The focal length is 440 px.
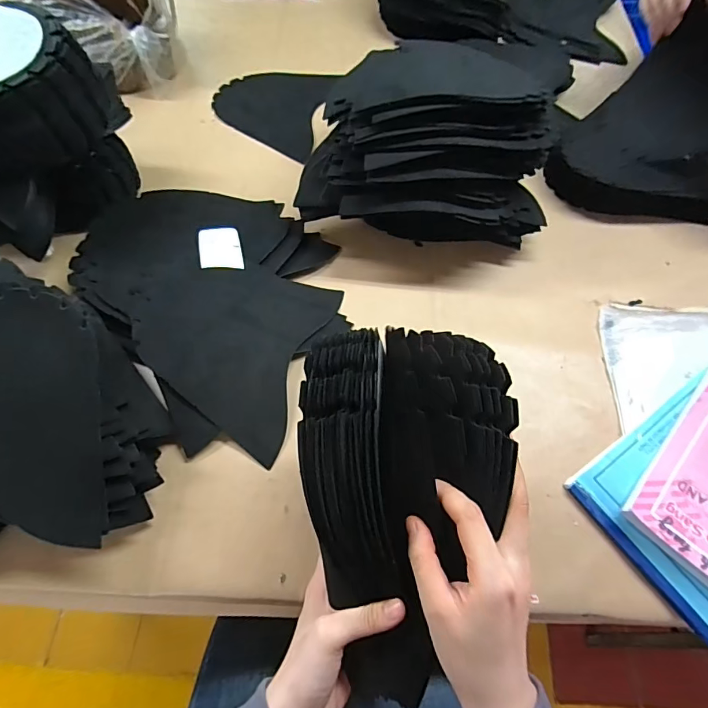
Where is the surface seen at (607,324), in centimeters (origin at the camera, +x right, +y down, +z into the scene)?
(34.7, -4.0, 60.1)

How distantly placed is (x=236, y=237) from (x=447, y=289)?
11.85 inches

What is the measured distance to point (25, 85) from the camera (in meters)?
0.461

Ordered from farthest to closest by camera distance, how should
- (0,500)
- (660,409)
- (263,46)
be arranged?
(263,46), (660,409), (0,500)

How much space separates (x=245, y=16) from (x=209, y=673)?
114.2 centimetres

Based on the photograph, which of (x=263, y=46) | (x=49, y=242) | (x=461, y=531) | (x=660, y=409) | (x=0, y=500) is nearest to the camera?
(x=461, y=531)

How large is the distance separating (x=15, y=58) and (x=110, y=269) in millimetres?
229

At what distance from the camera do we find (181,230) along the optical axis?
59.2 centimetres

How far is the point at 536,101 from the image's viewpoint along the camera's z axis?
0.504m

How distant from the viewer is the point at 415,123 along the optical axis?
512 millimetres

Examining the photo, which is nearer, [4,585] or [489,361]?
[489,361]

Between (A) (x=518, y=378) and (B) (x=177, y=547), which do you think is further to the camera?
(A) (x=518, y=378)

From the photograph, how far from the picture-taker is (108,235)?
577 mm

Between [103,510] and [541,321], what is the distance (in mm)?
558

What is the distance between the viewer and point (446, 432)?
0.304 meters

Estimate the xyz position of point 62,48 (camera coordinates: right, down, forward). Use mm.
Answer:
(-319, -334, 479)

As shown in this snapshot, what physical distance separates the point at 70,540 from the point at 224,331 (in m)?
0.257

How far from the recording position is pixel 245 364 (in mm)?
519

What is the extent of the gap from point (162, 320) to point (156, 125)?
0.427 meters

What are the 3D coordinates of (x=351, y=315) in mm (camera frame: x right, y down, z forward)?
(-3, -53, 601)

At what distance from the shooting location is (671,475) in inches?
18.94

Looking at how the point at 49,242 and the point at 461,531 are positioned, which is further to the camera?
the point at 49,242

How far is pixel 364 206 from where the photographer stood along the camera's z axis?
0.560 metres
